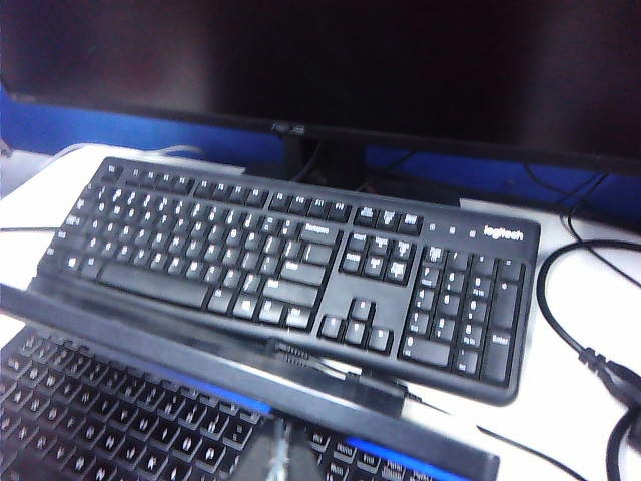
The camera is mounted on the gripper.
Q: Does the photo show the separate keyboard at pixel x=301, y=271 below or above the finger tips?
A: above
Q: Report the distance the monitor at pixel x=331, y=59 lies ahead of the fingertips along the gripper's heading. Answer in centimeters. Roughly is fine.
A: 26
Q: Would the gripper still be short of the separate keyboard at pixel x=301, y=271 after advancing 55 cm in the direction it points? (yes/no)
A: no
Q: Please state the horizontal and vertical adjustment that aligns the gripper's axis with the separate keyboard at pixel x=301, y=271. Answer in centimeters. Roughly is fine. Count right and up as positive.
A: [-2, -14]
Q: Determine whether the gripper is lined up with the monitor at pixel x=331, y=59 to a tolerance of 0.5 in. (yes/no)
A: no
